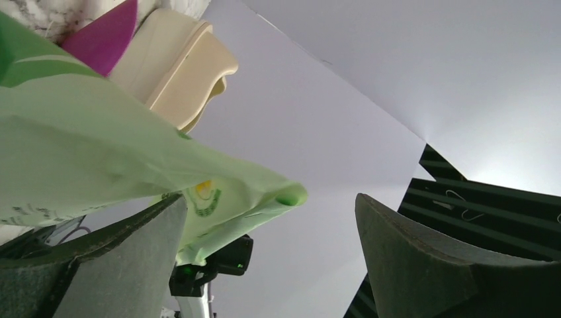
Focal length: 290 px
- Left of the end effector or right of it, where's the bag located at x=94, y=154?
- left
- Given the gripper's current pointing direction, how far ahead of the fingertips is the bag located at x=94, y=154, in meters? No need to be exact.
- 0.02 m
